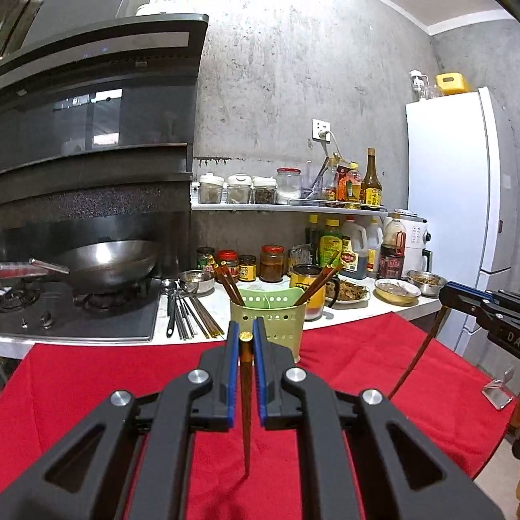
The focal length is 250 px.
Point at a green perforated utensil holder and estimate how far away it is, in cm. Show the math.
Pixel: (282, 320)
Edge pixels: (230, 316), (303, 325)
Size in pixels = √((303 − 230)² + (325 − 316)²) = 74 px
Physical size ≈ 13.2 cm
Distance from the camera = focal length × physical size ÷ size in pixels = 250 × 13.2 ÷ 74 = 44.6 cm
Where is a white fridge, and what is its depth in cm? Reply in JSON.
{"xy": [442, 187], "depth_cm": 81.2}
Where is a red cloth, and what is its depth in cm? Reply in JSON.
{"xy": [55, 385], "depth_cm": 31.9}
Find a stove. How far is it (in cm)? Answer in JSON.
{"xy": [33, 311], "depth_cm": 54.7}
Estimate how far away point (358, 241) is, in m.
0.948
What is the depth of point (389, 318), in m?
0.610
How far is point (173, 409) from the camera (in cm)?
6.3
